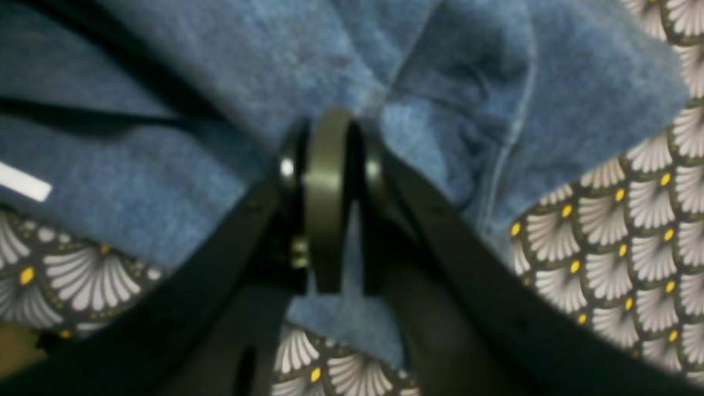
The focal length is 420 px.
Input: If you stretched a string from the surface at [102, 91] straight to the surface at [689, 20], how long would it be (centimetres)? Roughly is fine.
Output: about 25 centimetres
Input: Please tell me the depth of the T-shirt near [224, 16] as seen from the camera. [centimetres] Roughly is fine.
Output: about 12 centimetres
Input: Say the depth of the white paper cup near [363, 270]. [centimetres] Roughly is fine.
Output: I don't see the white paper cup anywhere in the frame.
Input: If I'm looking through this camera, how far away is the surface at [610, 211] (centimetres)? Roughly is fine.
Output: about 20 centimetres
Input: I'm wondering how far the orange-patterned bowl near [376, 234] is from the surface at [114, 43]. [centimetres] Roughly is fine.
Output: I don't see any orange-patterned bowl in this image.
